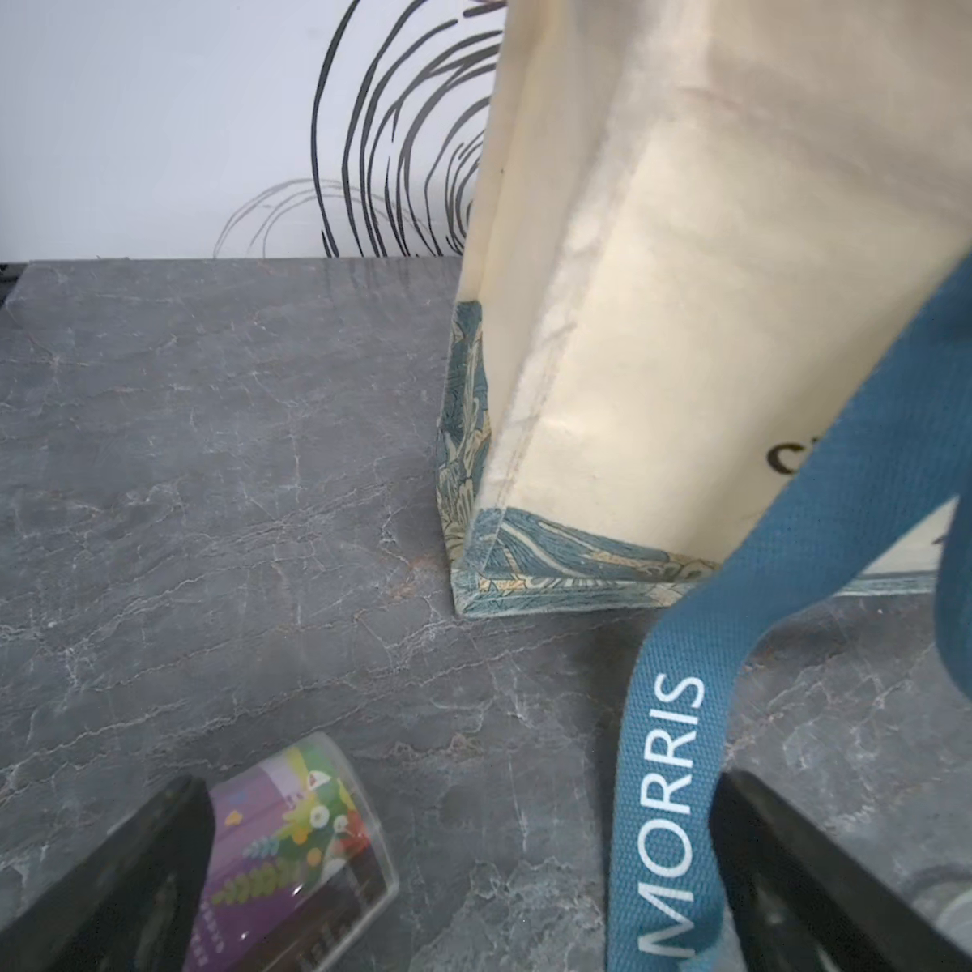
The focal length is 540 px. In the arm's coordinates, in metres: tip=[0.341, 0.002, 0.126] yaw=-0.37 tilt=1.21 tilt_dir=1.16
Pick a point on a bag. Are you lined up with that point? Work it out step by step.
Bag: pixel (747, 170)
Going straight down, the gripper lands at: (424, 906)
Offset right in the image ≈ 0.046 m
Offset up in the image ≈ 0.080 m
Image right, in the arm's axes = (cos(yaw), sin(yaw)) = (cos(-0.37), sin(-0.37)) = (0.932, -0.362)
Image up, in the arm's axes = (-sin(yaw), cos(yaw)) = (0.362, 0.932)
Move = offset right × image right + offset up × image up = 0.046 × (0.932, -0.362) + 0.080 × (0.362, 0.932) = (0.072, 0.058) m
New position = tip + move = (0.341, 0.002) + (0.072, 0.058) = (0.413, 0.060) m
Length of the move = √(0.072² + 0.058²) = 0.092 m
Lined up (within 0.02 m)? 0.092 ≥ 0.02, so no
